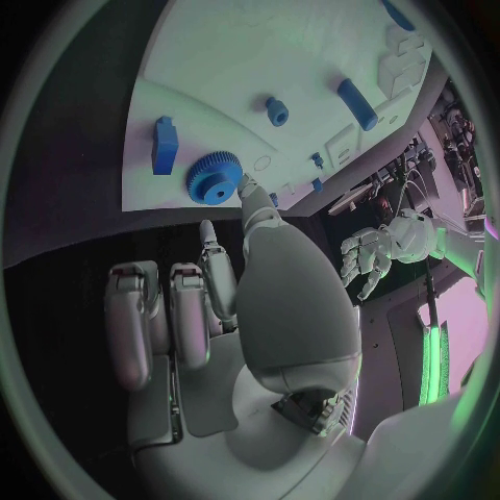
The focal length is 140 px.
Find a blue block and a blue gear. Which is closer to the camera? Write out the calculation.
Blue block: pixel (164, 144), depth ~ 6.0 cm
Blue gear: pixel (214, 177), depth ~ 12.3 cm
Comparison: 6.0 < 12.3
Closer: blue block
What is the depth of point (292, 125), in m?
0.107
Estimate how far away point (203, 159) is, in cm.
11.3
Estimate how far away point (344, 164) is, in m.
0.243
